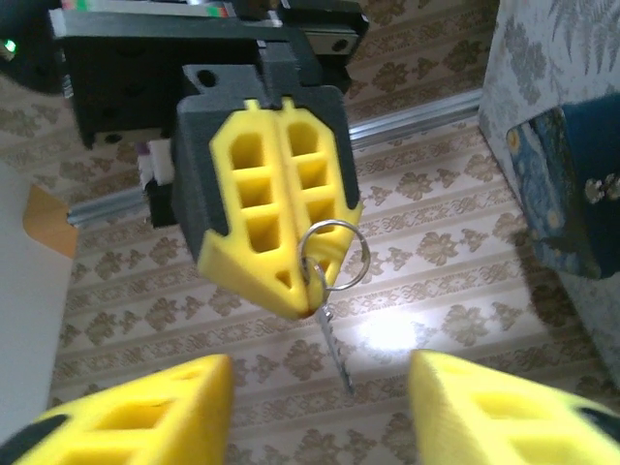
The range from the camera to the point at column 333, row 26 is 145 mm.
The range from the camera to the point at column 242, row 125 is 106 mm.
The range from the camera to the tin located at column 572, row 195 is 365 mm.
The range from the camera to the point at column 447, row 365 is 81 mm.
